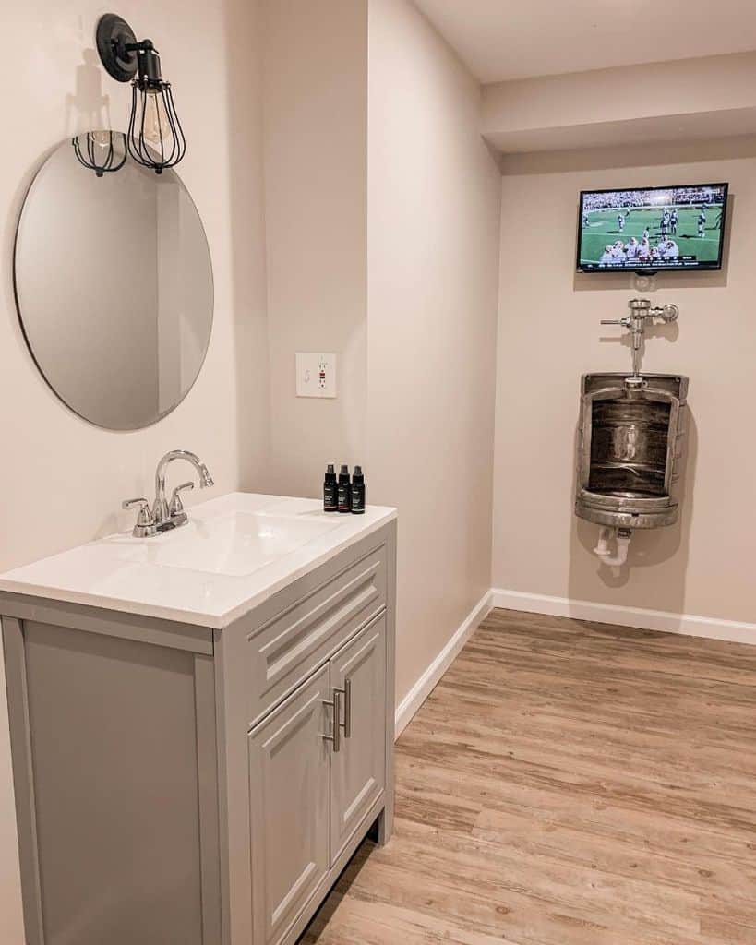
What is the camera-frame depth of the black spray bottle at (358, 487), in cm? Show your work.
Edge pixels: (358, 465), (358, 514)
Actual span across the line of sight ≈ 12.8 cm
Span in the image = 514 − 465 = 49 px
Focal length ≈ 820 px
Depth = focal length × actual span ÷ span in the image = 820 × 12.8 ÷ 49 = 214.2 cm
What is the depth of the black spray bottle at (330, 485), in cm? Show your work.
Edge pixels: (330, 463), (330, 512)
Actual span across the line of sight ≈ 13.0 cm
Span in the image = 512 − 463 = 49 px
Depth = focal length × actual span ÷ span in the image = 820 × 13.0 ÷ 49 = 217.6 cm
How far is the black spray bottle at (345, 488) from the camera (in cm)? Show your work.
Edge pixels: (343, 464), (344, 513)
Actual span across the line of sight ≈ 12.9 cm
Span in the image = √((344 − 343)² + (513 − 464)²) = 49 px
Depth = focal length × actual span ÷ span in the image = 820 × 12.9 ÷ 49 = 215.9 cm
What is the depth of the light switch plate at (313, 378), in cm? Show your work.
Edge pixels: (315, 352), (315, 398)
Actual span across the line of sight ≈ 13.9 cm
Span in the image = 398 − 352 = 46 px
Depth = focal length × actual span ÷ span in the image = 820 × 13.9 ÷ 46 = 247.8 cm
